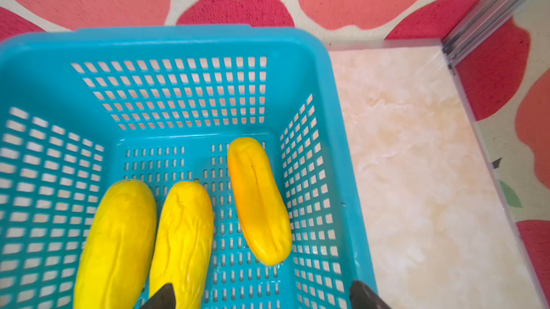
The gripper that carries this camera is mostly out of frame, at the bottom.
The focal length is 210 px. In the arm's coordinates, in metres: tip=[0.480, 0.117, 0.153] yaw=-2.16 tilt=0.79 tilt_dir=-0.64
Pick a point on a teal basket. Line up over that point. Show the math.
Teal basket: at (156, 34)
Where the gripper would land: (255, 272)
Error right in the image ≈ -0.082 m
Error up in the image ≈ 0.166 m
Image right, in the arm's axes = (cos(yaw), sin(yaw)) = (cos(-2.16), sin(-2.16)) = (-0.556, -0.831)
Image up, in the arm's axes = (-sin(yaw), cos(yaw)) = (0.831, -0.556)
Move = error right · image right + error up · image up = -0.082 · (-0.556, -0.831) + 0.166 · (0.831, -0.556) = (0.184, -0.024) m
Target = tip + move = (0.480, 0.117) + (0.184, -0.024) = (0.664, 0.093) m
Length of the move = √(0.184² + (-0.024)²) = 0.186 m
Lined up before the move (within 0.02 m)? 0.186 ≥ 0.02, so no
